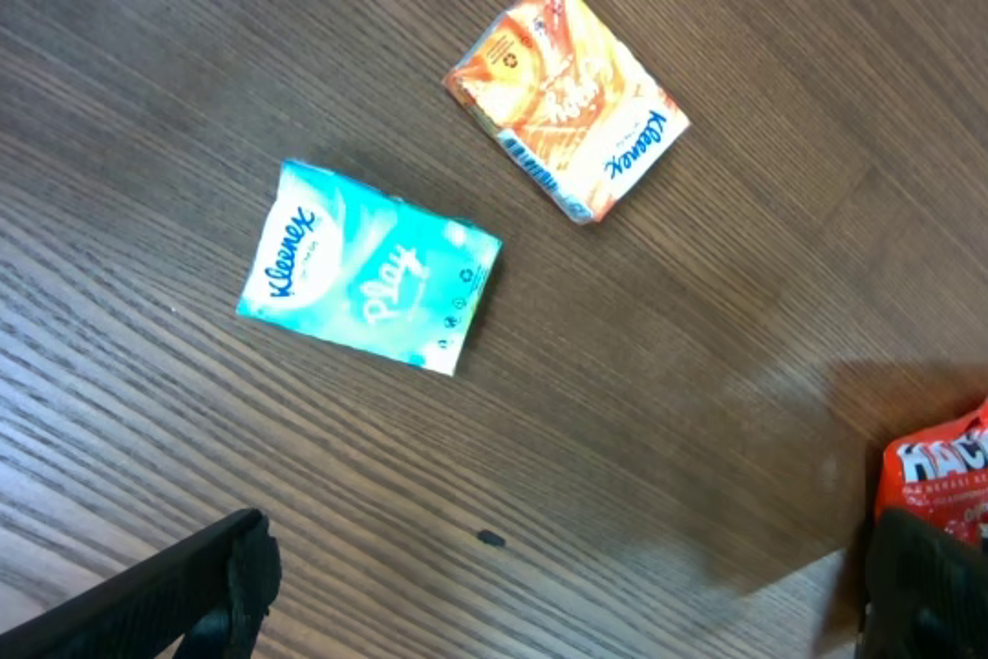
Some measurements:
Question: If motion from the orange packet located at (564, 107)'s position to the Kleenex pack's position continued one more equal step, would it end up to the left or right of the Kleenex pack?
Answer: Left

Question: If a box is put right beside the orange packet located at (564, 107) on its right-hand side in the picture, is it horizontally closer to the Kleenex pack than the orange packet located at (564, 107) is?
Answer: No

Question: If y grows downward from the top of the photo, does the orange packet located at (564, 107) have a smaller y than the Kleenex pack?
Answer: Yes

